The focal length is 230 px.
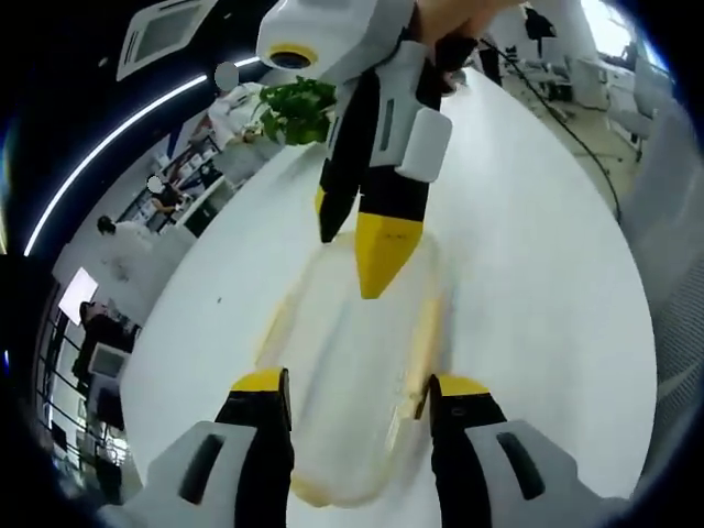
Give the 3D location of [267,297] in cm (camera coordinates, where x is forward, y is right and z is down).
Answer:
(31.1, -12.9, 4.8)

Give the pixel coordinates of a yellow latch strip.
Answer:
(424, 352)

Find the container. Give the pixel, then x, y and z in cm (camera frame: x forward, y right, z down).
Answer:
(352,375), at (18.3, -0.6, 9.5)

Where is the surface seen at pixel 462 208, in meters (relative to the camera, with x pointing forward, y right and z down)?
(0.254, 0.123, -0.066)

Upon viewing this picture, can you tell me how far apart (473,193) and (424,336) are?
0.194 metres

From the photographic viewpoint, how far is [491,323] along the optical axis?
15.9 centimetres

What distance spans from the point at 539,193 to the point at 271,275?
0.393 m

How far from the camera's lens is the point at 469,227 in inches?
9.15

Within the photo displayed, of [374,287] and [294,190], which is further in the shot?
[294,190]

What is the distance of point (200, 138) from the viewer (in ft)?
10.075

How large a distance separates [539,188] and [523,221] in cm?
7.0

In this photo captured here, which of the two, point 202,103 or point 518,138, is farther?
point 202,103

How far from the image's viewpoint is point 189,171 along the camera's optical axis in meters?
3.721

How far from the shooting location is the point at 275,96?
50.1 cm

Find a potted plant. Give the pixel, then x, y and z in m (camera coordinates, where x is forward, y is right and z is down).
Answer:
[298, 105], at (0.502, -0.161, -0.423)

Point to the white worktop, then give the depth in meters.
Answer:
(529, 276), 0.164 meters

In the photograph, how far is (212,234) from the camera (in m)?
0.731

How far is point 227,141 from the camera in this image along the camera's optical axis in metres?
1.169

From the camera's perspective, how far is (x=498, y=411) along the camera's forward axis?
6.1cm

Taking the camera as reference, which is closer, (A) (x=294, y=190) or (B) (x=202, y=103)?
(A) (x=294, y=190)

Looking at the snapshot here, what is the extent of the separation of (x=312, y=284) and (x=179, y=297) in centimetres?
52.0
